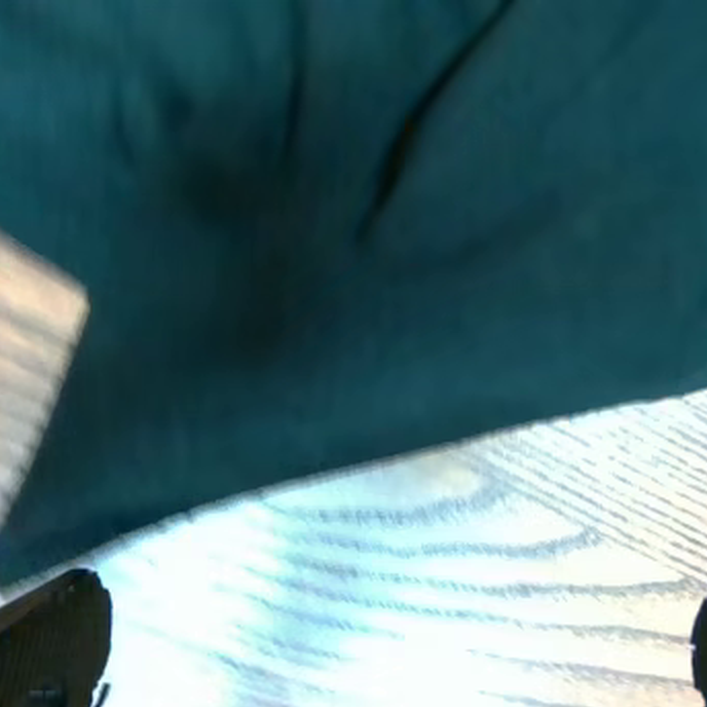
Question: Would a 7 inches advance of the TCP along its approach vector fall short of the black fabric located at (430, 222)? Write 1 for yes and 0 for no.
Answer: 0

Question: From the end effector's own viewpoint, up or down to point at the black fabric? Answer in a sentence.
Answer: Pointing the TCP at the black fabric means moving it in the image up.

